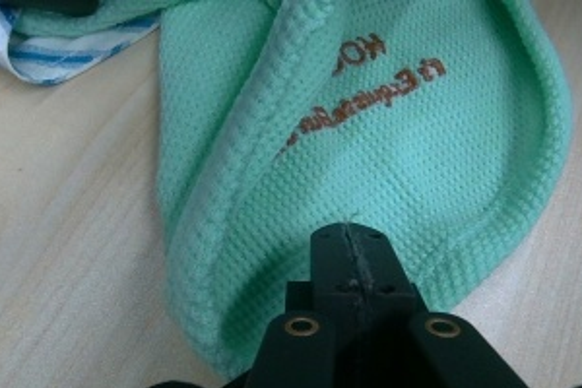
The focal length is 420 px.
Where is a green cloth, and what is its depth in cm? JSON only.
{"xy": [369, 111], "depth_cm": 13.0}
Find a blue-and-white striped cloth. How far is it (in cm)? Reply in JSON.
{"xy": [43, 61], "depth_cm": 12.0}
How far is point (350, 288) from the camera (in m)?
0.08
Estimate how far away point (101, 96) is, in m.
0.12
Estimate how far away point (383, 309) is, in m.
0.07
